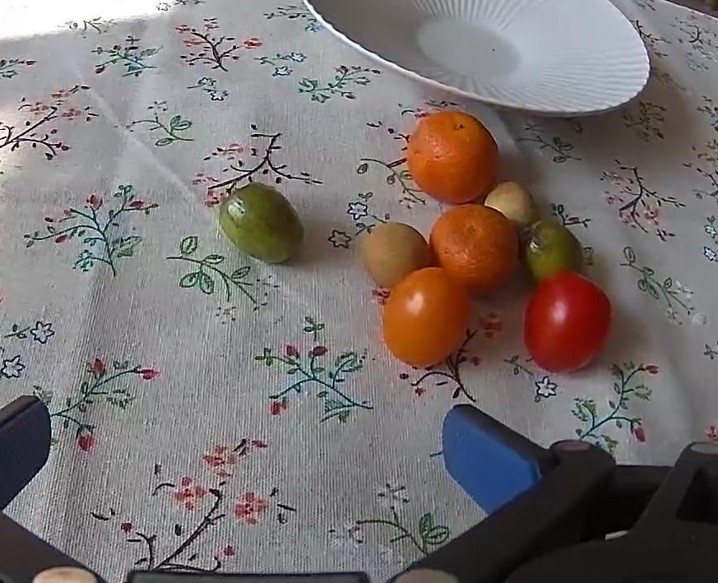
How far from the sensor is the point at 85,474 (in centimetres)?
18.1

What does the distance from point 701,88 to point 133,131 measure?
15.93 inches

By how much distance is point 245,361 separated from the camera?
217mm

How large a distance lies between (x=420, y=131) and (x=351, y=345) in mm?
102

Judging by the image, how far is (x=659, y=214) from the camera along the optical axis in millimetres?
298

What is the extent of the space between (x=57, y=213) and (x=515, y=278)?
200mm

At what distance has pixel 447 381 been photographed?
22.6cm

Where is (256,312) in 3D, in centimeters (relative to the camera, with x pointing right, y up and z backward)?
(-3.9, -0.8, -23.0)

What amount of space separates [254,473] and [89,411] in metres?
0.061

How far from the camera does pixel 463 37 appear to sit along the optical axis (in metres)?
0.361

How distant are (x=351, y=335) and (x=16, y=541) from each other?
0.173 metres

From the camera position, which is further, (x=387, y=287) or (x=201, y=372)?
(x=387, y=287)

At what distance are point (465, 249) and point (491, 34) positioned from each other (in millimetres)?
204

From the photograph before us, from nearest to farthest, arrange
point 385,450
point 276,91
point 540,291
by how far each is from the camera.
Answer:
point 385,450
point 540,291
point 276,91

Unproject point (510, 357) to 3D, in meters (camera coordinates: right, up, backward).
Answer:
(0.060, -0.026, -0.236)

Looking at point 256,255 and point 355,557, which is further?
point 256,255

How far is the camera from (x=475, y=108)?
323 mm

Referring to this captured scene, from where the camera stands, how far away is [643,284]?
0.872ft

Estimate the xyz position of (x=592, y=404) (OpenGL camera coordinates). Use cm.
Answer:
(9.2, -4.4, -22.5)

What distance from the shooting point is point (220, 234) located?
0.813ft

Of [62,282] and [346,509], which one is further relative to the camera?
[62,282]

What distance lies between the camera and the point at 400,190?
0.281 meters

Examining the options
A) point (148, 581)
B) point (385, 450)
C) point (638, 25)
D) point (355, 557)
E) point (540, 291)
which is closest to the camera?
point (148, 581)
